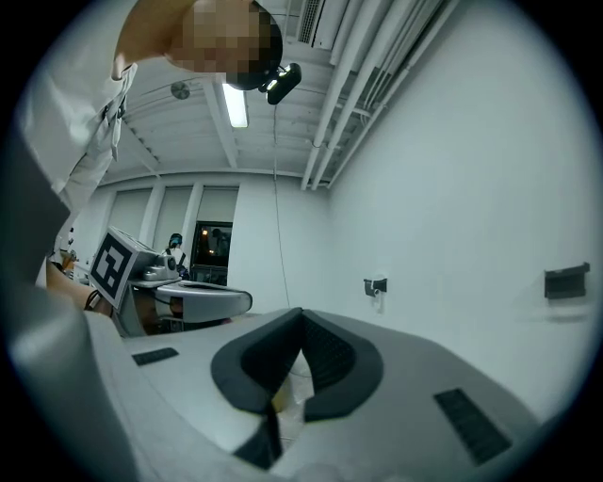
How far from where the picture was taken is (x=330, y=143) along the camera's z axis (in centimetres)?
136.8

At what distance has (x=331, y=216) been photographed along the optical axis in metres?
2.215

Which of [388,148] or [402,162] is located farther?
[388,148]

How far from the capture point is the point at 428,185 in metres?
0.641

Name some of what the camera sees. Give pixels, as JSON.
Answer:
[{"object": "dark window", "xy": [214, 246]}]

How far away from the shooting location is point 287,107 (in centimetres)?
124.3

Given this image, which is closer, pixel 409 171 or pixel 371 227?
pixel 409 171

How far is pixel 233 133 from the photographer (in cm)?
151.8

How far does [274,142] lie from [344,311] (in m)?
2.369

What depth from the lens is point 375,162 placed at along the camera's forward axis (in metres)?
1.143

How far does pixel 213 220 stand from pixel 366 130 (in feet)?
7.995

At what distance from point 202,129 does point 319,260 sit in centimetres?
244.6

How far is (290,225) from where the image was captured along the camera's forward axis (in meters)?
2.111

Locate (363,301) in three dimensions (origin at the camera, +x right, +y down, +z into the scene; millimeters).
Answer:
(571, 610, 1222)

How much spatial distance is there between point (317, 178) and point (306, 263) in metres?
1.247

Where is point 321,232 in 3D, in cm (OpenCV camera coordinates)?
(28.4, -7.3, 214.3)

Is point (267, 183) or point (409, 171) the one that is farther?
point (267, 183)

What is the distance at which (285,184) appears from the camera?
7.482 ft
